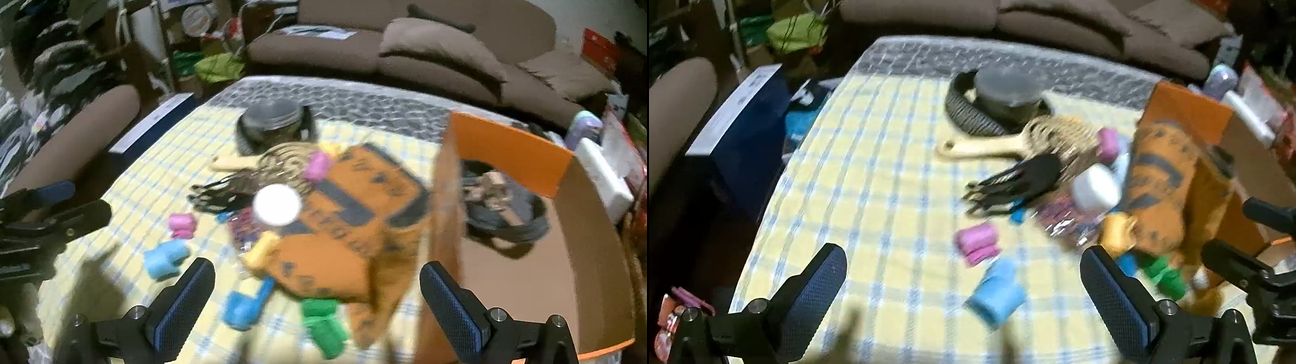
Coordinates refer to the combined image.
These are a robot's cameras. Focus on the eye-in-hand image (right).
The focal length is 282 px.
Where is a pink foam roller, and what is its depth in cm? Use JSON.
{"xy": [978, 245], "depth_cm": 21.8}
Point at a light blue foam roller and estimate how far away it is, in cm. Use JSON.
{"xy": [995, 294], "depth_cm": 17.7}
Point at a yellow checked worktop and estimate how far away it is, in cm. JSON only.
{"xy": [883, 191], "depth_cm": 26.0}
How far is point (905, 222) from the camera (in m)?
0.239
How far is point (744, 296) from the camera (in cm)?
15.9
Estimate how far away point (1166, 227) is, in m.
0.195
